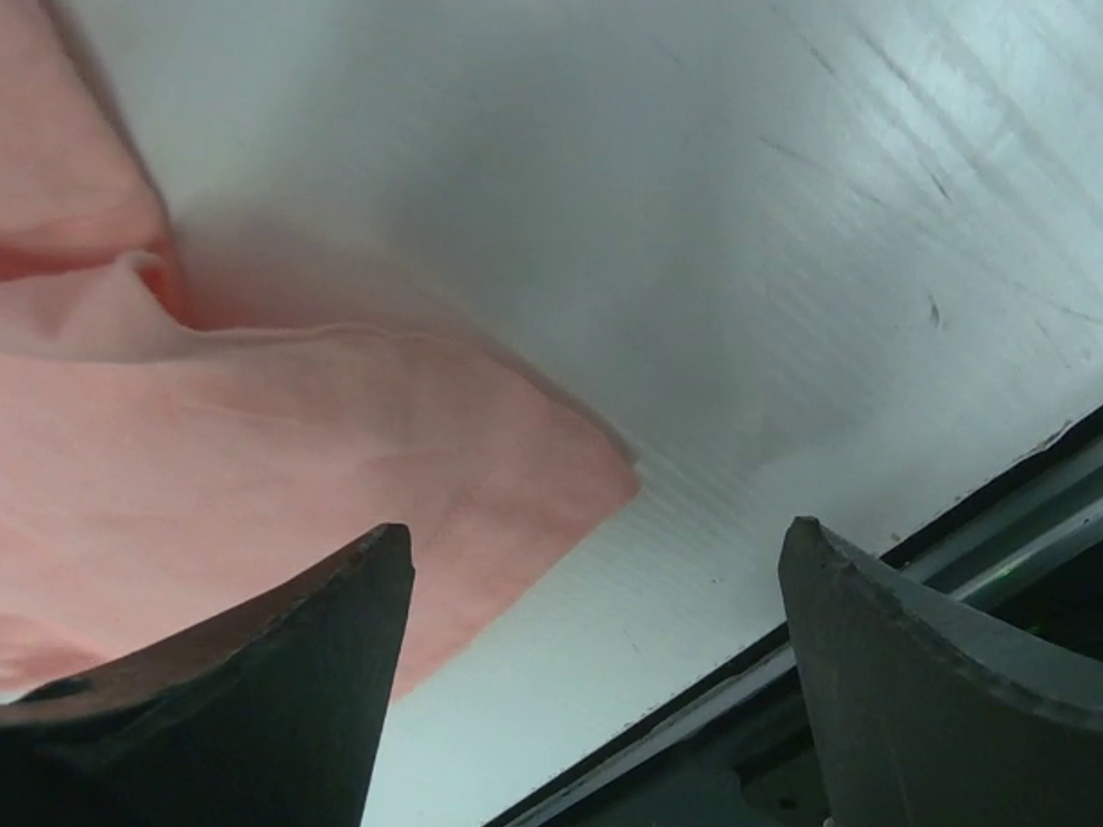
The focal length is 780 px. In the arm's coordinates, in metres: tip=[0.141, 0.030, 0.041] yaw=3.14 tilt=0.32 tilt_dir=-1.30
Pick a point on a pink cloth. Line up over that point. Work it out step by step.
Pink cloth: at (109, 466)
Spot straight below the gripper: (599, 449)
Gap right in the picture: about -0.118 m
Gap up in the picture: about -0.012 m
Picture right, in the arm's axes = (cos(yaw), sin(yaw)) = (cos(3.14), sin(3.14)) = (-1.000, 0.002)
Picture up, in the arm's axes = (-sin(yaw), cos(yaw)) = (-0.002, -1.000)
Move = gap right * picture right + gap up * picture up = -0.118 * (-1.000, 0.002) + (-0.012) * (-0.002, -1.000) = (0.118, 0.012) m
New position = tip + move = (0.141, 0.030) + (0.118, 0.012) = (0.259, 0.042) m
Length of the move = sqrt(0.118^2 + 0.012^2) = 0.119 m
Lined up to begin with (within 0.02 m)? 0.119 >= 0.02, so no
